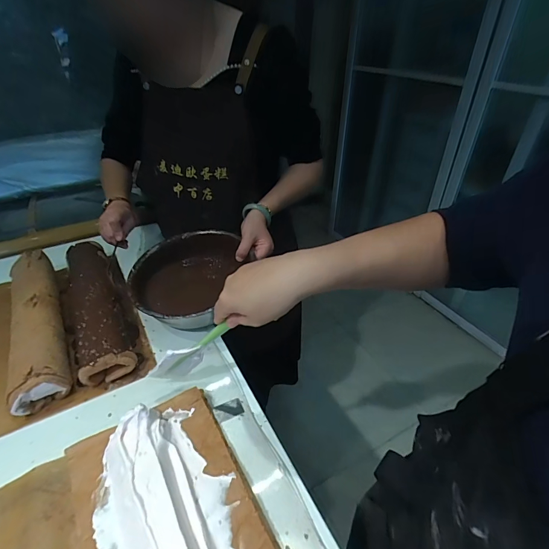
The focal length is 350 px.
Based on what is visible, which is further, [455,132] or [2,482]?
[455,132]

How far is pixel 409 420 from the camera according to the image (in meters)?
1.489

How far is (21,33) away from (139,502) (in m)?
1.536

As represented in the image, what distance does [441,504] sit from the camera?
0.304 meters

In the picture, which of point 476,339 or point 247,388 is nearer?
point 247,388

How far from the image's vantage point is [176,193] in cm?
74.8

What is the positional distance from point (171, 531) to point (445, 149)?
200.8cm

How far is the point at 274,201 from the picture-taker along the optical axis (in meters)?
0.734

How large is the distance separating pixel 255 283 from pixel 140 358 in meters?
0.333

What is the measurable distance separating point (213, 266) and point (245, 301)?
1.367 feet

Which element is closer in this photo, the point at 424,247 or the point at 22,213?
the point at 424,247

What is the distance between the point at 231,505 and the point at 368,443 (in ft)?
3.926

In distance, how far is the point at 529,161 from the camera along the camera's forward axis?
1413mm

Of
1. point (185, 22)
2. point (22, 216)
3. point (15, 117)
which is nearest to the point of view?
point (185, 22)

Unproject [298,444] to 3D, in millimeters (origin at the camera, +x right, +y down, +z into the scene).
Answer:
(96, 685, 1430)

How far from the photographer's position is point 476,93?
1.567m

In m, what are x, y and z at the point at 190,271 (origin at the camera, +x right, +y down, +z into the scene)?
(-0.190, -0.008, 0.772)

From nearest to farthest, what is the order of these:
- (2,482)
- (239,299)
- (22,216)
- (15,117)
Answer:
(239,299) < (2,482) < (22,216) < (15,117)

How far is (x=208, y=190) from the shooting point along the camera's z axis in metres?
0.735

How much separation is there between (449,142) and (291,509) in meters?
1.900

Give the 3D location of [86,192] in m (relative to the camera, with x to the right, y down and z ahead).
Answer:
(-0.625, -0.273, 1.117)

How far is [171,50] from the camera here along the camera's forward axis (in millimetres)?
880

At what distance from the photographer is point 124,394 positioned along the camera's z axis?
21.38 inches
